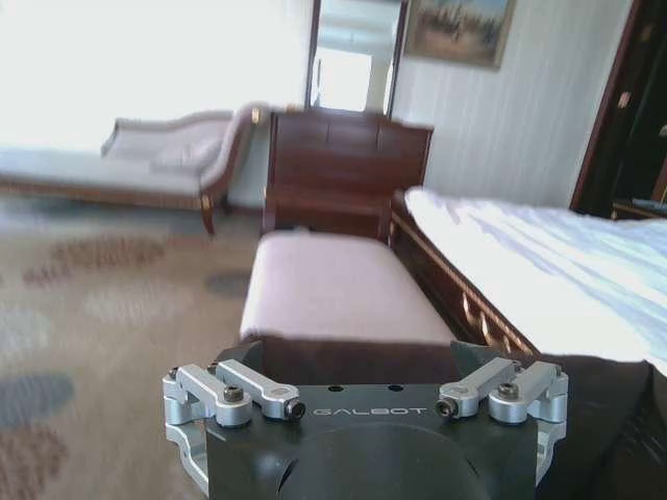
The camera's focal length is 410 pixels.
How far away does the spot at pixel column 409, row 151 sit from the point where this was shot (meters)? Answer: 2.98
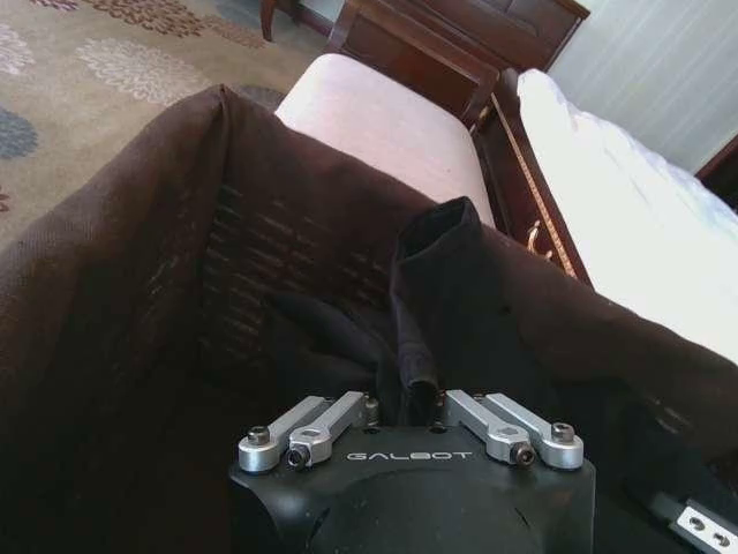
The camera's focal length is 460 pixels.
How far away does the spot at pixel column 162, row 306 sit from the point where this was shot (meters)? Answer: 0.22
